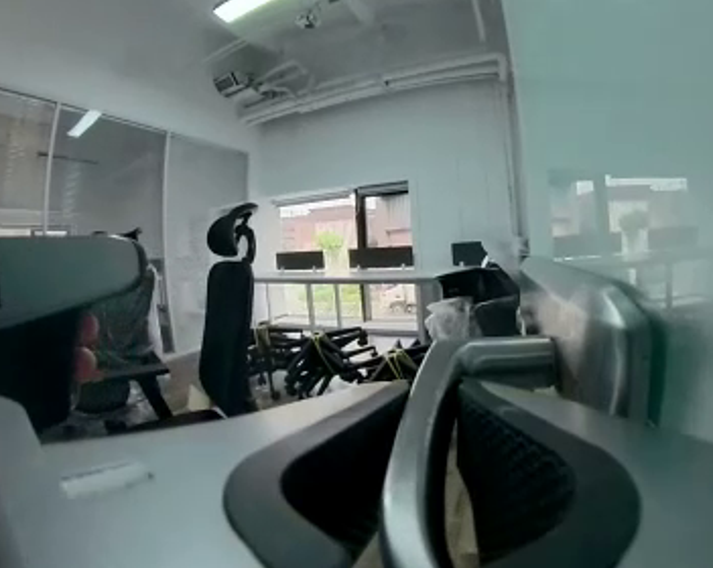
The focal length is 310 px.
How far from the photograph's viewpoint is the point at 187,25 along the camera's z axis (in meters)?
2.817

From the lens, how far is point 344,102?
11.523 ft

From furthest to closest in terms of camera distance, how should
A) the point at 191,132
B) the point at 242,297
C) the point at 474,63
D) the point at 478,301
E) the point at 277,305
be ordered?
the point at 277,305, the point at 191,132, the point at 474,63, the point at 478,301, the point at 242,297

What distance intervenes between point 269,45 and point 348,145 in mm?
1725

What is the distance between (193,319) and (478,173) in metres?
3.705

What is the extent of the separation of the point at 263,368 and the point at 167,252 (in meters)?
1.857

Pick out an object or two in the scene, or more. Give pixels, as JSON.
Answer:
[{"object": "handle", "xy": [421, 502]}]

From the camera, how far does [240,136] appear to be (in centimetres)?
401.2

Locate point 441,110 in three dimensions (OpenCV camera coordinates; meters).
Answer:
(0.872, -1.918, 2.955)

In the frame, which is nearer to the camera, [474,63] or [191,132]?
[474,63]

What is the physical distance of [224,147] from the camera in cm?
381.6

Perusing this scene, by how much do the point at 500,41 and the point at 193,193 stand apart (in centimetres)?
391.4

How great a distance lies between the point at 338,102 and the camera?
3.381m

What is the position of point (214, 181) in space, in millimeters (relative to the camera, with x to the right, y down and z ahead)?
(-1852, -1233, 3792)

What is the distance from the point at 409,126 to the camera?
10.436 ft

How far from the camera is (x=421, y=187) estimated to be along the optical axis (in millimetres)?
3253

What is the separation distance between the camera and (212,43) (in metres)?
3.163

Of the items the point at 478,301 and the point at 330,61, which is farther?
the point at 330,61
